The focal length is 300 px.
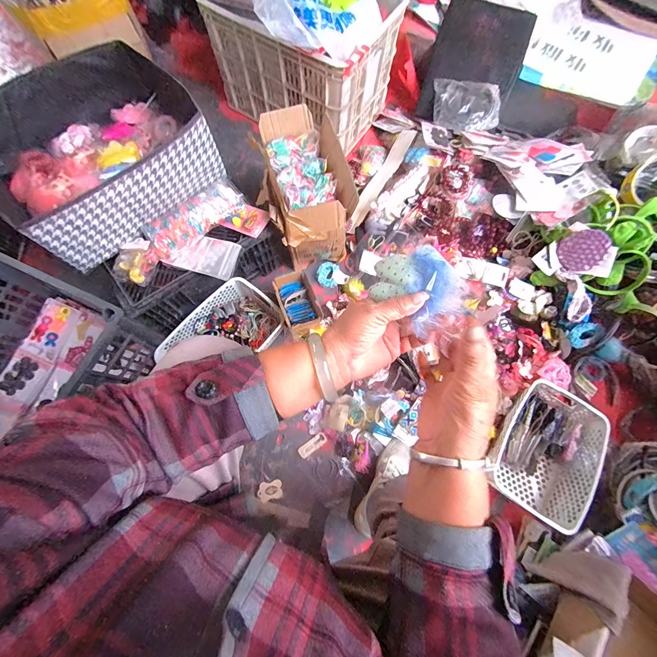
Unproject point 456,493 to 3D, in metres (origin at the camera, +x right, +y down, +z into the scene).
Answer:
(0.105, 0.136, 0.249)

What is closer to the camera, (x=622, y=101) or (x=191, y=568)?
(x=191, y=568)

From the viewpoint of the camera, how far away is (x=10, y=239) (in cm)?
85.1

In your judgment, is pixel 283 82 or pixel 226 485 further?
pixel 283 82

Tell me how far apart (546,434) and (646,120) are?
94.3 centimetres

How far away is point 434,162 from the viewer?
3.013 feet

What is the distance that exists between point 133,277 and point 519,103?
4.370ft

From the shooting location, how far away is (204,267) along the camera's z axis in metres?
0.727

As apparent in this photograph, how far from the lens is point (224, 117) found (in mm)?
1049

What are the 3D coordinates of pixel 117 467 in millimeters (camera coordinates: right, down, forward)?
(-161, 106, 232)

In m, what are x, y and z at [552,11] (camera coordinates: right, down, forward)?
(0.728, -1.031, 0.985)

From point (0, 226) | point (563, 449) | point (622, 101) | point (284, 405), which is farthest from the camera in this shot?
point (622, 101)

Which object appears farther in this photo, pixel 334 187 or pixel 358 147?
pixel 358 147

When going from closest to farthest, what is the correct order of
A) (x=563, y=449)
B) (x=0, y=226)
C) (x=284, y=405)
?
(x=284, y=405)
(x=563, y=449)
(x=0, y=226)

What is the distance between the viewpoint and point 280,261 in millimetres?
910

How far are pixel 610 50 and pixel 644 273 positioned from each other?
2.740 feet

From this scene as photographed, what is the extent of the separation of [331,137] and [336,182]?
0.389ft

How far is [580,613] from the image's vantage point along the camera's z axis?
1.695ft

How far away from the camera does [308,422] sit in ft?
2.582

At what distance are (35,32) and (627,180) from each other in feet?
5.438

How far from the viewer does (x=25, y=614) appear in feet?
0.473

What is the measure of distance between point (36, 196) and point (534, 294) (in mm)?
1200

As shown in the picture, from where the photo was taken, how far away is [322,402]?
799 mm
